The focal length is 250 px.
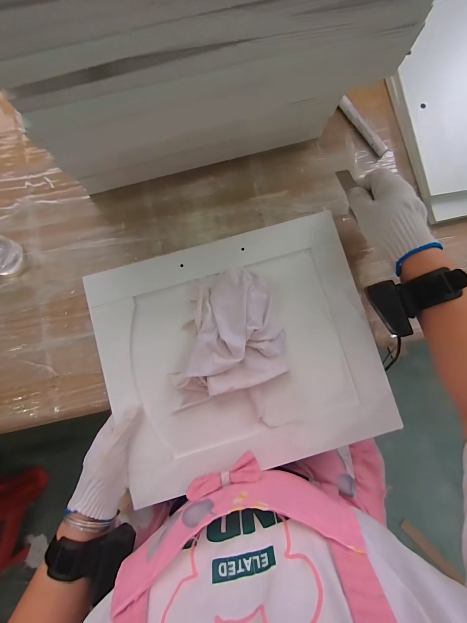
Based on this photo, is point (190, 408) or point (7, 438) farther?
point (7, 438)

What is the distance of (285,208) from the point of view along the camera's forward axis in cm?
40.5

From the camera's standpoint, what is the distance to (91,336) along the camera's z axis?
373mm

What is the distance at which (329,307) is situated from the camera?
0.376 metres

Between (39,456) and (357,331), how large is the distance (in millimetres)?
1669

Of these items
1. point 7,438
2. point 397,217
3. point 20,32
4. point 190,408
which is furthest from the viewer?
point 7,438

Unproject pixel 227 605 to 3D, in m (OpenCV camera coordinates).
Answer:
(-0.004, 0.216, 0.185)

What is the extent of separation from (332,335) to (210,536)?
280 millimetres

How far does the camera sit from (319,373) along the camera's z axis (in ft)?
1.221

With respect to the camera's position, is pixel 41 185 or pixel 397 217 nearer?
pixel 397 217

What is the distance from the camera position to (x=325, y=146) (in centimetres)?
41.4

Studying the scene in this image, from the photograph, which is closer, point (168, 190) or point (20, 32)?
point (20, 32)

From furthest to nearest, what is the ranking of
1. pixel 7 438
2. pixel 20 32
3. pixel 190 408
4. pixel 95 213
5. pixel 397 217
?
1. pixel 7 438
2. pixel 95 213
3. pixel 190 408
4. pixel 397 217
5. pixel 20 32

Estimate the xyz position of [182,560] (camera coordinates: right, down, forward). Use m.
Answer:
(-0.044, 0.216, 0.218)

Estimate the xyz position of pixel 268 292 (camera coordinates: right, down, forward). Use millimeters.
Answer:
(50, -27, 362)

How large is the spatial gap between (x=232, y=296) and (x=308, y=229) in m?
0.161

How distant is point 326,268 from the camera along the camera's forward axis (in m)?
0.377

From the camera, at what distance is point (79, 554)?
0.289m

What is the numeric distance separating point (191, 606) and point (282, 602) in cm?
6.9

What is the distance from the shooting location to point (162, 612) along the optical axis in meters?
0.188

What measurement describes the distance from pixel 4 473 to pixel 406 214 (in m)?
1.800

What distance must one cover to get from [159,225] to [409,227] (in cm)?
33.8

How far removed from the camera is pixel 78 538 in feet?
0.973
